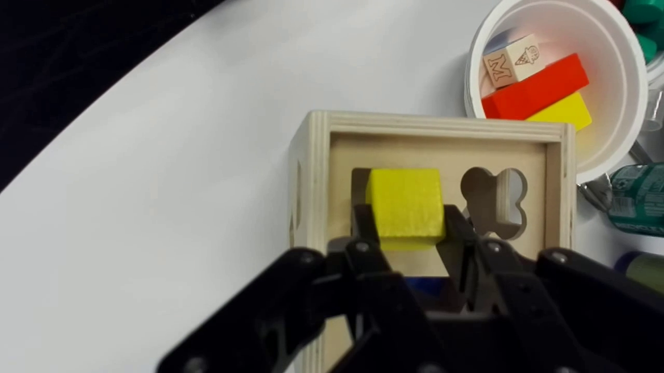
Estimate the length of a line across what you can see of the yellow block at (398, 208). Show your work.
Actual size ≈ 2.9 cm
Edge pixels: (373, 210), (442, 207)
Size in the image = √((442 − 373)² + (210 − 207)²) = 69 px
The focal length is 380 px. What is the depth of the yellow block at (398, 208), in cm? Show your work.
Distance = focal length × actual size ÷ size in the image = 380 × 2.9 ÷ 69 = 16.0 cm
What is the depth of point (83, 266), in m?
0.282
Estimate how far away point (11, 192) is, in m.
0.274
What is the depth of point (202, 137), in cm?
29.7
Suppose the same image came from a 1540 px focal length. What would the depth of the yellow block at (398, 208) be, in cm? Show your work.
Distance = focal length × actual size ÷ size in the image = 1540 × 2.9 ÷ 69 = 64.7 cm
